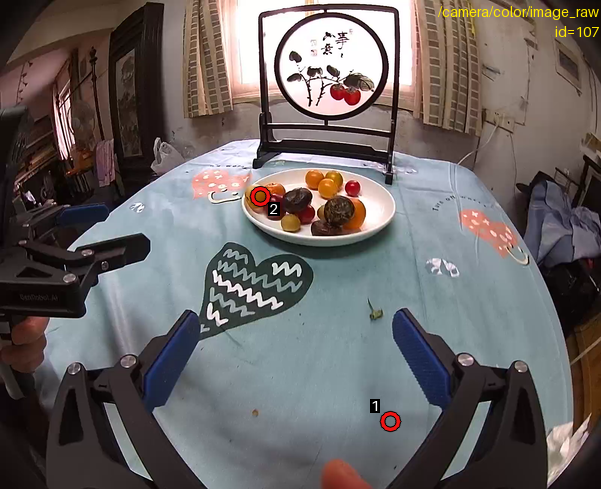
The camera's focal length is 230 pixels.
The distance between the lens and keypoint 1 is 5 inches.
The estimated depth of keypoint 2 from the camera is 14 inches.
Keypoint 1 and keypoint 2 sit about 13 inches from each other.
